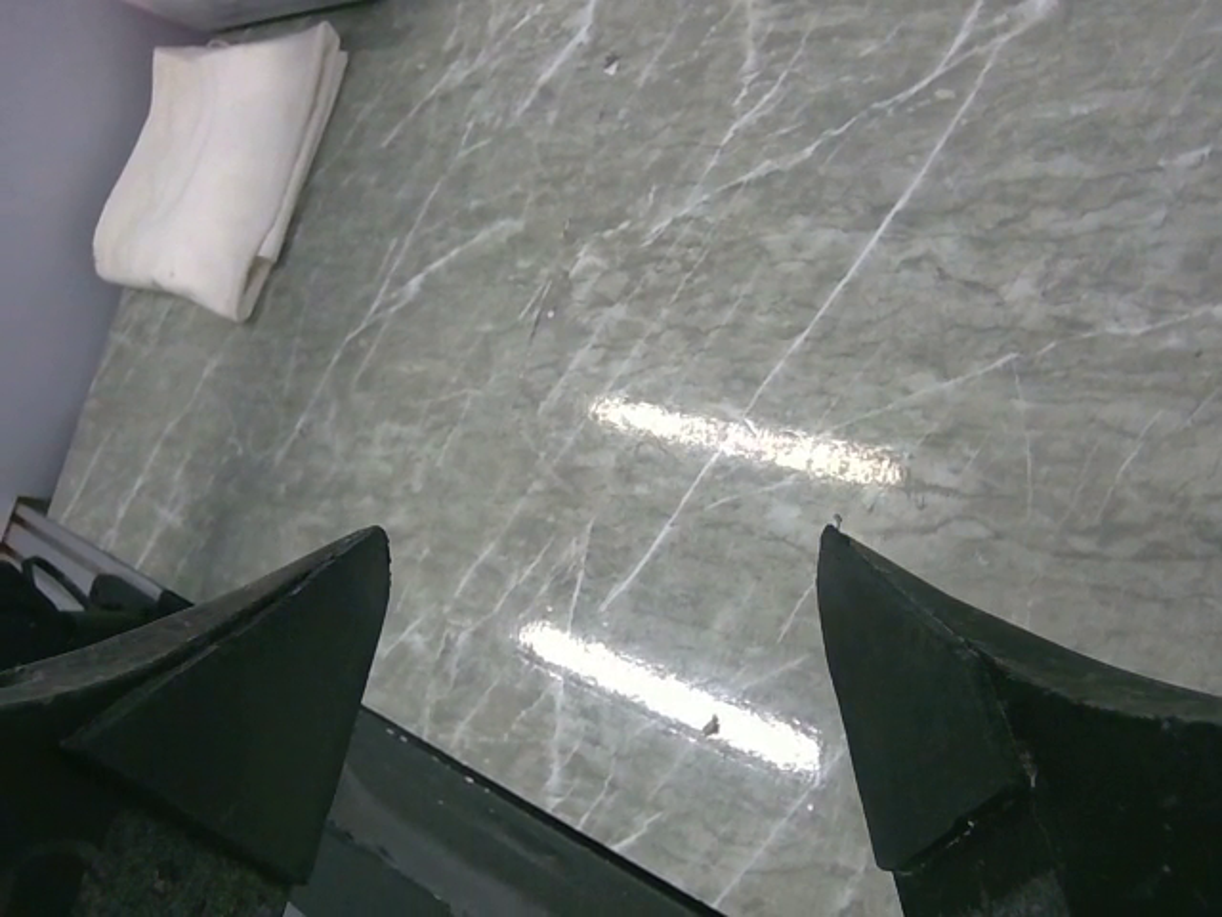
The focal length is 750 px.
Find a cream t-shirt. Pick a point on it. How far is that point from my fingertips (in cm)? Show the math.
Where the fingertips would meet: at (599, 548), depth ≈ 14.9 cm
Cream t-shirt: at (220, 163), depth ≈ 61.8 cm
Forward = object depth − fingertip depth = 61.8 − 14.9 = 46.9 cm
Right of the fingertips ≈ -33.3 cm
Down from the fingertips ≈ -26.1 cm
Distance = √(forward² + right² + down²) = √(46.9² + (-33.3)² + (-26.1)²) = 63.2 cm
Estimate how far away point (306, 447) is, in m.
0.525
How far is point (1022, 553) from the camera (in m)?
0.296
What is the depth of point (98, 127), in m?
0.701
